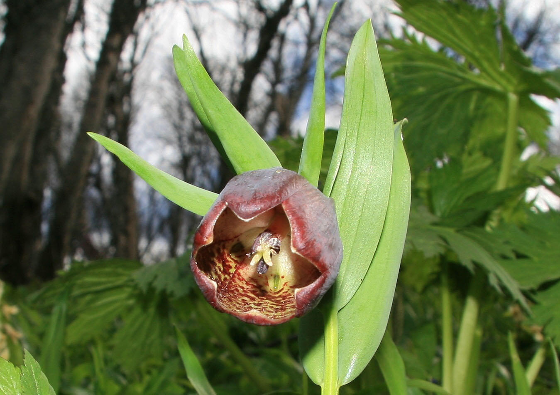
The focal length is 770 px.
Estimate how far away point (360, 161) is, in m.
0.176
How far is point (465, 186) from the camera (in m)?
0.329
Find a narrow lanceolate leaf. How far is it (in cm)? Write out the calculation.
Location: (361, 162)
Opposite edges: (368, 20), (381, 332)
Apparent size = sqrt((381 - 368)^2 + (332 - 20)^2) = 312 px
True size: about 7.2 cm
Distance from the camera = focal length * true size / apparent size = 770 * 7.2 / 312 = 17.8 cm
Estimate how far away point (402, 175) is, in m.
0.178
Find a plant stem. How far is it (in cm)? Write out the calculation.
Location: (509, 141)
Opposite edges: (502, 188), (514, 93)
Apparent size = sqrt((514 - 502)^2 + (188 - 93)^2) = 96 px
True size: about 4.2 cm
Distance from the camera = focal length * true size / apparent size = 770 * 4.2 / 96 = 33.7 cm
